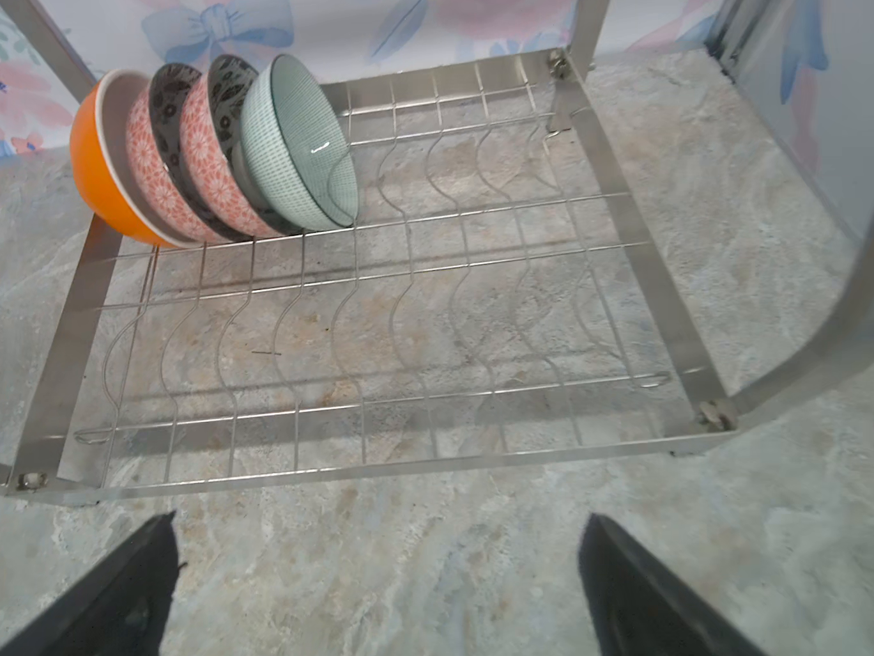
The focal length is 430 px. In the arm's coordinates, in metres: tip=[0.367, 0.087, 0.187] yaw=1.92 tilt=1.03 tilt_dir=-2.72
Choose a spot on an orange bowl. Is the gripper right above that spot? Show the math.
Orange bowl: at (108, 188)
Where the gripper would land: (414, 565)
Gap right in the image: about -0.167 m
Gap up in the image: about 0.181 m
Image right, in the arm's axes = (cos(yaw), sin(yaw)) = (cos(1.92), sin(1.92)) = (-0.342, 0.940)
Image up, in the arm's axes = (-sin(yaw), cos(yaw)) = (-0.940, -0.342)
Move = gap right * image right + gap up * image up = -0.167 * (-0.342, 0.940) + 0.181 * (-0.940, -0.342) = (-0.113, -0.219) m
New position = tip + move = (0.367, 0.087) + (-0.113, -0.219) = (0.254, -0.132) m
Length of the move = sqrt((-0.113)^2 + (-0.219)^2) = 0.246 m
Lined up (within 0.02 m)? 0.246 >= 0.02, so no
